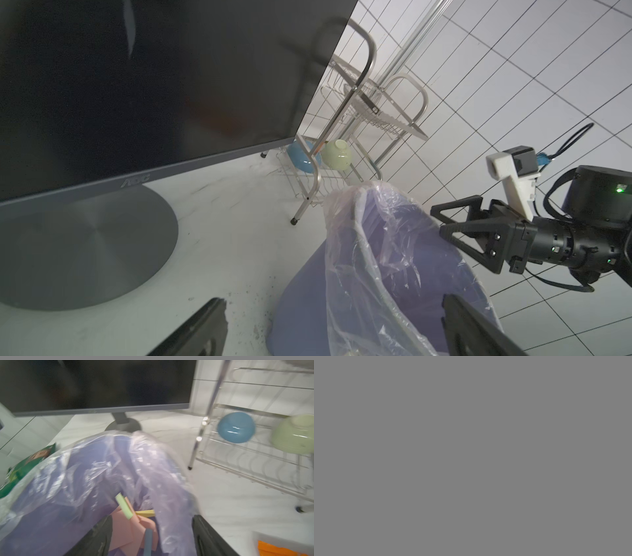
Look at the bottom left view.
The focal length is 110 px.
If I'm looking through this camera, how far away is the spot at pixel (217, 537)? I need it in mm. Roughly is fine. Answer in JSON.
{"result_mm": 69}
If I'm looking through this camera, how far away is the green sticky note @ (123, 506)? I need it in mm. Roughly is fine. Answer in JSON.
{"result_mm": 307}
If I'm looking through this camera, how far away is the spot at pixel (94, 380)? I need it in mm. Roughly is fine. Answer in JSON.
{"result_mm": 281}
If I'm looking through this camera, how far away is the spot at pixel (142, 434)? I need it in mm. Roughly is fine. Answer in JSON.
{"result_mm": 165}
If I'm looking through this camera, how far away is the spot at pixel (168, 458)? I need it in mm. Roughly is fine. Answer in JSON.
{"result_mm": 145}
If I'm looking through this camera, how far away is the spot at pixel (81, 394)? I need it in mm. Roughly is fine. Answer in JSON.
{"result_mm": 321}
Depth to the spot at pixel (119, 501), please. I need it in mm. Roughly is fine. Answer in JSON.
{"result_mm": 314}
